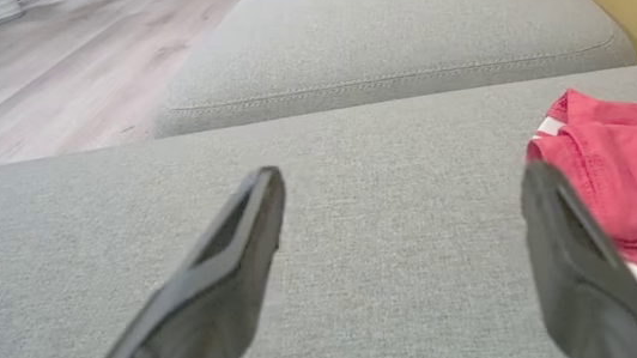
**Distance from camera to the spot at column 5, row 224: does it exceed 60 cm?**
No.

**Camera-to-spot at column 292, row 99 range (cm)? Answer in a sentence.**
The range from the camera to the spot at column 292, row 99 is 63.1 cm.

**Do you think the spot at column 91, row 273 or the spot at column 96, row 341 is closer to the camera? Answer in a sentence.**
Of the spot at column 96, row 341 and the spot at column 91, row 273, the one nearer the lens is the spot at column 96, row 341.

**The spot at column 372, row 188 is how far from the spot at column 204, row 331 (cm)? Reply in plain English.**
Straight-line distance, the spot at column 204, row 331 to the spot at column 372, row 188: 25.8 cm.

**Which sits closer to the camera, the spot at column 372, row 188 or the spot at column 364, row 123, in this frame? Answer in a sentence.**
Of the spot at column 372, row 188 and the spot at column 364, row 123, the camera is closer to the spot at column 372, row 188.

